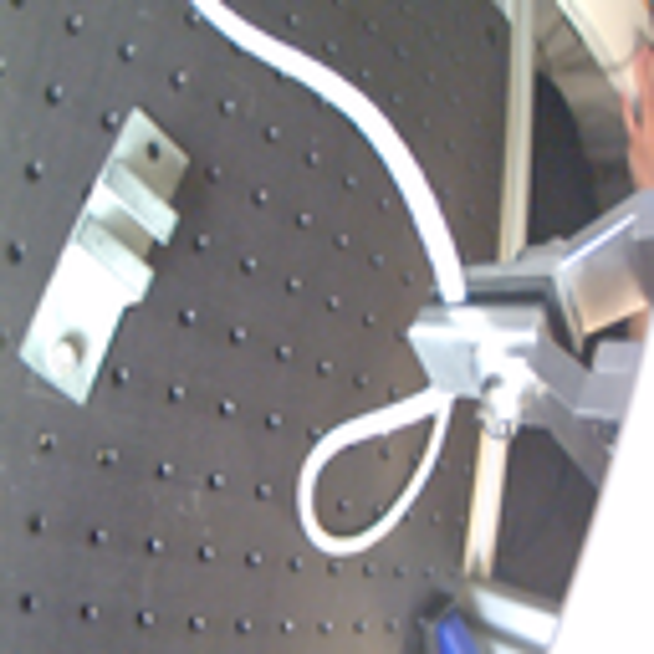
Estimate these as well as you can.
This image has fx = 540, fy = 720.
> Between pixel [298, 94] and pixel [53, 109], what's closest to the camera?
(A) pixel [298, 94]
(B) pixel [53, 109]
B
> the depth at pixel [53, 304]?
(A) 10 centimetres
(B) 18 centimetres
B
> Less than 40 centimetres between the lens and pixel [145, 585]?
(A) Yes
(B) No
A
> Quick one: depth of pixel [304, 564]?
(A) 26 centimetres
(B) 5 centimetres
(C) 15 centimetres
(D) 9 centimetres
A
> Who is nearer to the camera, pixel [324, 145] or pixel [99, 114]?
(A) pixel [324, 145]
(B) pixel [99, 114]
B
